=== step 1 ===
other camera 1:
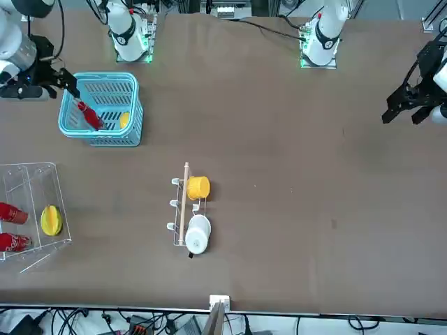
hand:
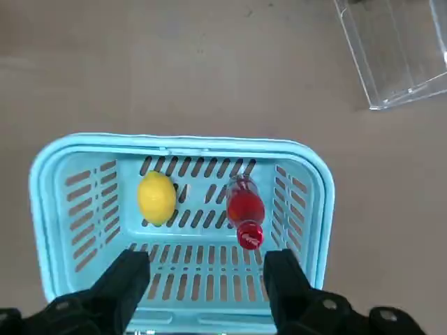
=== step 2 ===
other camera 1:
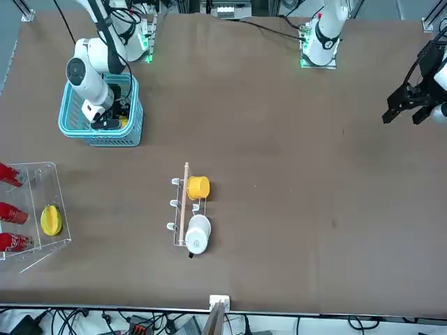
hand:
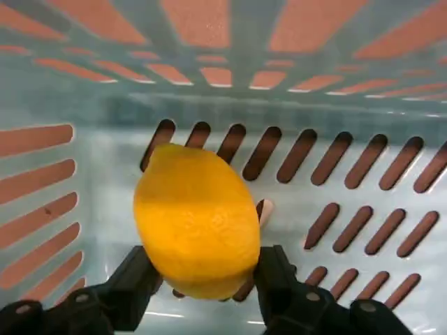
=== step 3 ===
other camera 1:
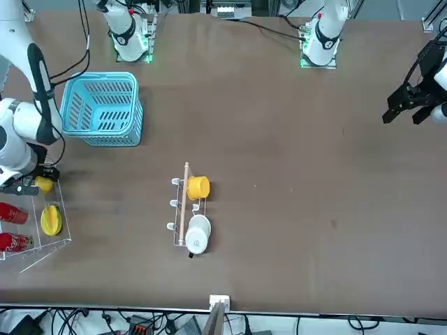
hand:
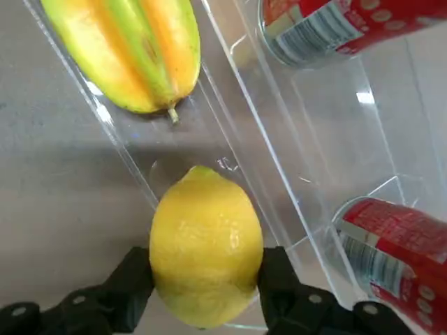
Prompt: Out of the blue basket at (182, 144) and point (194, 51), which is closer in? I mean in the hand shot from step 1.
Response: The blue basket at (182, 144)

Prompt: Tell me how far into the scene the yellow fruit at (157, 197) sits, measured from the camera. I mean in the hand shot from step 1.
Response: About 40.9 cm

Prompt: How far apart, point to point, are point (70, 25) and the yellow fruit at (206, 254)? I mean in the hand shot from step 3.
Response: About 13.1 cm

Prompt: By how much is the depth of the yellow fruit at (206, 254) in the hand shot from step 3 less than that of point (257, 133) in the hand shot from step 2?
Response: 5.7 cm

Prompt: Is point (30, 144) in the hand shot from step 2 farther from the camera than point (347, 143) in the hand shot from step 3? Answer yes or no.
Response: No

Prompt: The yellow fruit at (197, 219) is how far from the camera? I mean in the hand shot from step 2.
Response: About 10.8 cm

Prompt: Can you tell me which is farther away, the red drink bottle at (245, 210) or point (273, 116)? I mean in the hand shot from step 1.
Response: Point (273, 116)

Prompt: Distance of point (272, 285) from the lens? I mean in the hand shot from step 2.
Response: About 10.3 cm

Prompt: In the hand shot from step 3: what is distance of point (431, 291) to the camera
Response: About 10.4 cm

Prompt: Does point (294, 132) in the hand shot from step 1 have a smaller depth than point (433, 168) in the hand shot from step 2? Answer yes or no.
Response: No

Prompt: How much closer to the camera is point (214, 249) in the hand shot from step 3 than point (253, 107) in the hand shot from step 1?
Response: 32.9 cm

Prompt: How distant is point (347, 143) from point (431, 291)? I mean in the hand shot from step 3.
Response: About 16.9 cm

